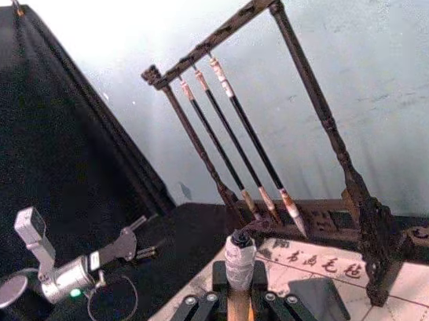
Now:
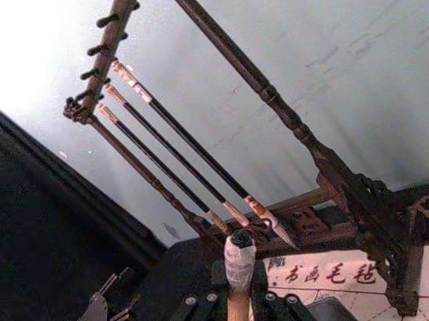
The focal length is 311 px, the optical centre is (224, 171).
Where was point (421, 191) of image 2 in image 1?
[415, 222]
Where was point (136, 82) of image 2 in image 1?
[224, 79]
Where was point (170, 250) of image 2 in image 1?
[180, 207]
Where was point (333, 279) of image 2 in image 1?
[327, 268]
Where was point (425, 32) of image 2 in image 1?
out of view
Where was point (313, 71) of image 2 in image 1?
[362, 105]
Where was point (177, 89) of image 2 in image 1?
[241, 79]
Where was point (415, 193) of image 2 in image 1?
[409, 221]
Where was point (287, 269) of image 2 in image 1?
[289, 251]
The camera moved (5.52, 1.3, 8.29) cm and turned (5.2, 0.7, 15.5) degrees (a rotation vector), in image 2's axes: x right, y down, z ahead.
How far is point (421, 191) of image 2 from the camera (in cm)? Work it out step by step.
In image 1: (415, 222)
Lens distortion: small
Corrected for the turn = (415, 222) rotated by (-5.2, -0.7, -15.5) degrees = (422, 198)
Shift in y = 198 - 191 = 7 px, too small to triangulate
Depth ~ 33.7 cm
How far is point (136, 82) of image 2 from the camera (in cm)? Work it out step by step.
In image 1: (224, 79)
Lens distortion: small
Corrected for the turn = (224, 79) rotated by (-5.2, -0.7, -15.5) degrees = (200, 112)
Shift in x = 200 - 136 = 64 px
Pixels from centre = 200 - 224 = -24 px
Depth = (focal length * move right - pixels from centre * move ahead) / shift = (311 * 5.52 - (-24) * 8.29) / 64 = (1716.72 - (-198.96)) / 64 = 1915.68 / 64 = 29.9 cm
